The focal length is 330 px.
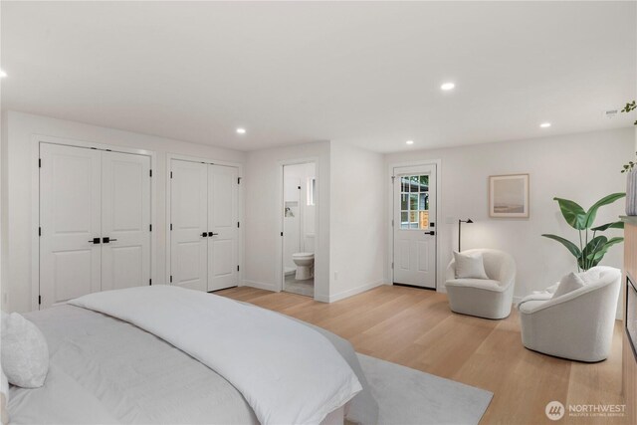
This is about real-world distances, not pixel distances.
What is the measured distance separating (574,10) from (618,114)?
2.53 m

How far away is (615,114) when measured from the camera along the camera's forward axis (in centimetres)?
345

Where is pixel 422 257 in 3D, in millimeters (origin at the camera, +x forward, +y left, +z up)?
(5598, -1745, -751)

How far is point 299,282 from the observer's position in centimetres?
625

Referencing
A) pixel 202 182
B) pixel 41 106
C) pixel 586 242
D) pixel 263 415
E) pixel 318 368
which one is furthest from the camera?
pixel 202 182

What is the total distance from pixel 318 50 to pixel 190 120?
2.23m

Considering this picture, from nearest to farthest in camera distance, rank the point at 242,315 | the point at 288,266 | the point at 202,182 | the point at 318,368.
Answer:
1. the point at 318,368
2. the point at 242,315
3. the point at 202,182
4. the point at 288,266

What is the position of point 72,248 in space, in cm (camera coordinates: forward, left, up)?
(391, 288, -42)

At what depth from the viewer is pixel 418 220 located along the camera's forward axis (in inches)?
223

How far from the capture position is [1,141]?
357 cm

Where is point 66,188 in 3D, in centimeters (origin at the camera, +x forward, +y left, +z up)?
(387, 292, 28)

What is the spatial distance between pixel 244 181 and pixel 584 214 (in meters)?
4.86

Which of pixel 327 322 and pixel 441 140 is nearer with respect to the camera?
pixel 327 322

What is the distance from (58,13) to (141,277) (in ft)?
11.5

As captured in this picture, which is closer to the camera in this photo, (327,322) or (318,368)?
(318,368)

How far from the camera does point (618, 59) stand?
2.26 m

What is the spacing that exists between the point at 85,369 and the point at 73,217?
3176 millimetres

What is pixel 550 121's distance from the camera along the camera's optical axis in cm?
378

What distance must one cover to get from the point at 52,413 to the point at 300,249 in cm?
618

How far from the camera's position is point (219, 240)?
5508 millimetres

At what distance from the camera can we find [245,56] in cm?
224

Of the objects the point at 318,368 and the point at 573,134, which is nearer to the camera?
the point at 318,368

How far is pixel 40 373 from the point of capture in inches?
51.3
